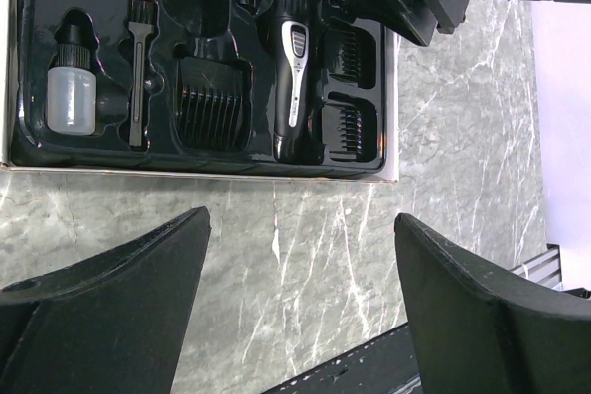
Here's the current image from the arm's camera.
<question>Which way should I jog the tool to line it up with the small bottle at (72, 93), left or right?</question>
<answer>left</answer>
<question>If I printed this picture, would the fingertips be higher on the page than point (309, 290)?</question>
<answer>Yes.</answer>
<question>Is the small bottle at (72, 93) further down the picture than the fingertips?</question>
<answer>No.</answer>
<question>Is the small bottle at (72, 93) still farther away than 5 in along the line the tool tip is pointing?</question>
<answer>No.</answer>
